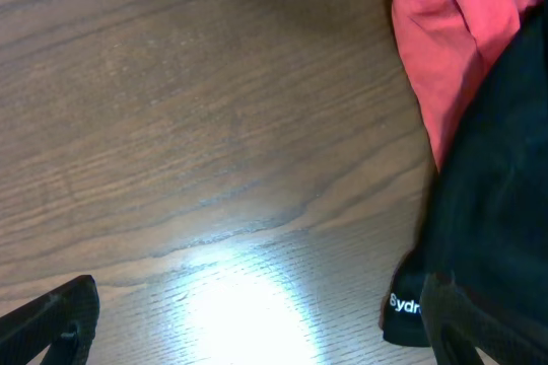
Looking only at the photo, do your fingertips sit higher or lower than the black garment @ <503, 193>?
lower

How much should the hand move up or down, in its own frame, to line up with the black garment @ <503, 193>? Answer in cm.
3.1 centimetres down

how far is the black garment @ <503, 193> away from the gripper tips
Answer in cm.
around 21.8 centimetres

